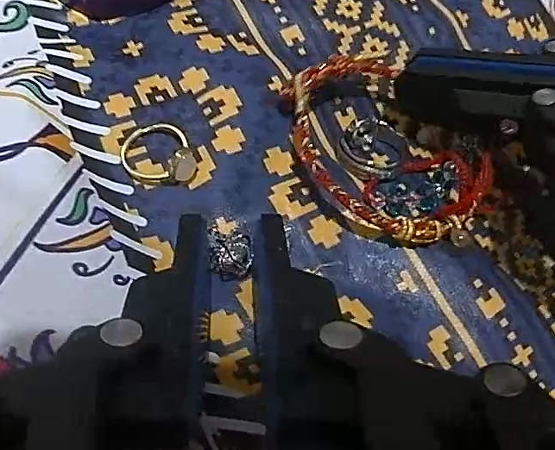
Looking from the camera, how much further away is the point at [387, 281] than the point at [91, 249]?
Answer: Approximately 2.4 cm.
